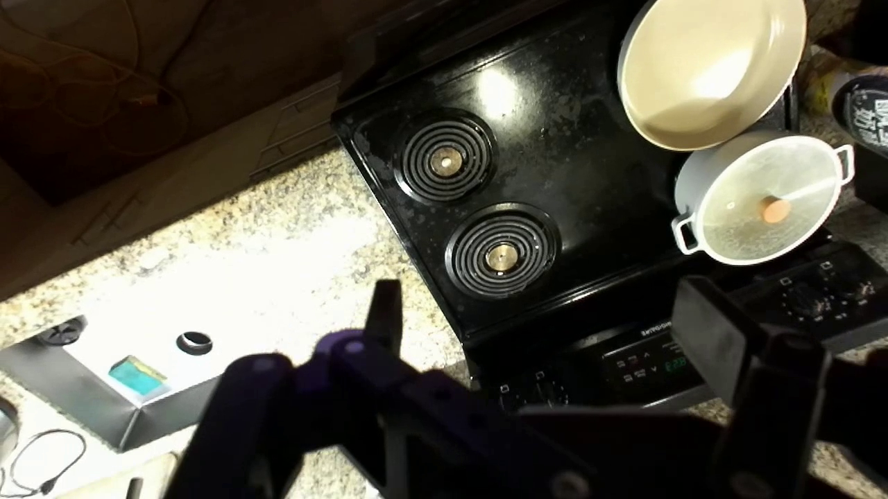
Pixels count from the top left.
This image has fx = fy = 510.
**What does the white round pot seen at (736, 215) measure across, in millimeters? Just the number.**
263

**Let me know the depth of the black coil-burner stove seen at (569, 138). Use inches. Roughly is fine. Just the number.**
34

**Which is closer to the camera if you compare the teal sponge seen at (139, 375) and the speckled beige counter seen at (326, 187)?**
speckled beige counter

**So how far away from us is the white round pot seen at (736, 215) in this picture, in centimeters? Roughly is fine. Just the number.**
93

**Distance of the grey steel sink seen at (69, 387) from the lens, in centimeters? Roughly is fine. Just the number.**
123

